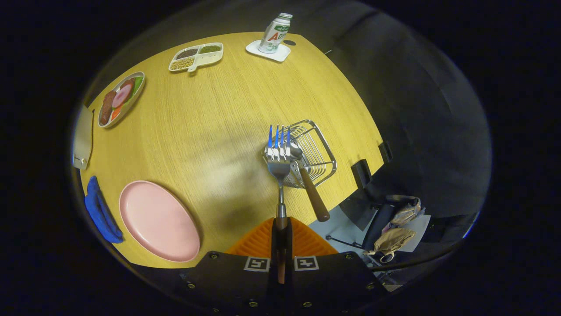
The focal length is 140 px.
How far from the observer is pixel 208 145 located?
25.3cm

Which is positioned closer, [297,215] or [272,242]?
[272,242]

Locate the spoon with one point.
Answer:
[309, 184]

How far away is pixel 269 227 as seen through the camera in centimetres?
11.8

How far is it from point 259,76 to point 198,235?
450 mm

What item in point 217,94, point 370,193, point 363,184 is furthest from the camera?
point 370,193

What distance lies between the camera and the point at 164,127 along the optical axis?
8.68 inches

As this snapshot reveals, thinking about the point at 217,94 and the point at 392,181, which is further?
the point at 392,181

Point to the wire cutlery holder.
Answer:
(312,153)

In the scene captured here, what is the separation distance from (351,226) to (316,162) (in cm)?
145.6

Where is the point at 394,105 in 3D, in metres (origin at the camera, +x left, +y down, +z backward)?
(-0.593, -0.361, -0.537)

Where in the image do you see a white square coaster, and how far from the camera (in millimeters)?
(279, 55), 347 millimeters

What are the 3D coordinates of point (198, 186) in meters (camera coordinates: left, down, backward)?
(0.160, 0.049, -0.233)

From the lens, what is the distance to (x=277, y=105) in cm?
32.1

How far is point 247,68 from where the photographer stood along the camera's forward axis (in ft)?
1.02

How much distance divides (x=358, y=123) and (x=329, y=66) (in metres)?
0.31

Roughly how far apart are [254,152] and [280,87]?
22.0 centimetres

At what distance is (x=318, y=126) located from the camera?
350mm

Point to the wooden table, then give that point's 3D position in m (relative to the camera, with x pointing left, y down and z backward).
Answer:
(210,131), at (0.148, -0.074, -0.258)

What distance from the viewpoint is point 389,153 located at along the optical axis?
1.385 feet

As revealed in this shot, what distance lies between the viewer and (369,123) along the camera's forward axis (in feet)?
1.44

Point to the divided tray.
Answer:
(197, 56)

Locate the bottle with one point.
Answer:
(275, 33)
